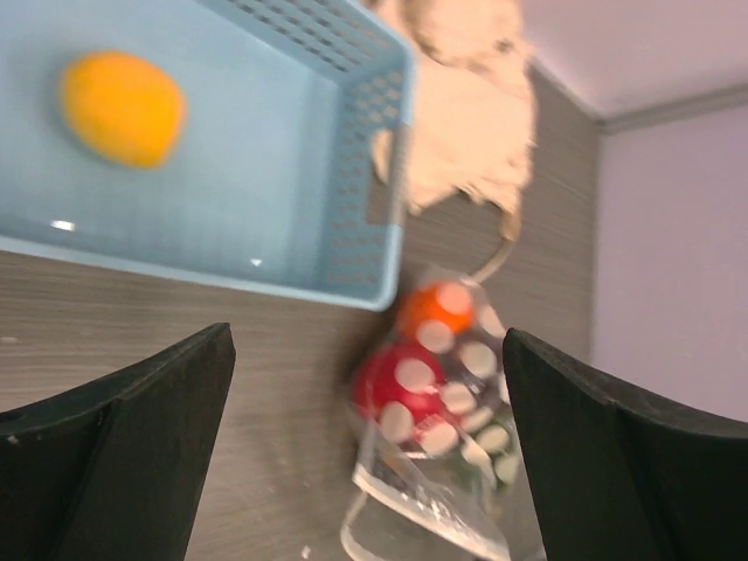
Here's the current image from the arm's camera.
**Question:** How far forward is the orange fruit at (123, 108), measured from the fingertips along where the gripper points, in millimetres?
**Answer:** About 138 millimetres

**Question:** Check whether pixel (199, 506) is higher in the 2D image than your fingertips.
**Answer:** No

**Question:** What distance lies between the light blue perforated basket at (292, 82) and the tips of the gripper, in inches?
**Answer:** About 11.7 inches

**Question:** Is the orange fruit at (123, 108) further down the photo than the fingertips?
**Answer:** No

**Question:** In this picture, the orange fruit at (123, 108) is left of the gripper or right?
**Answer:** Left

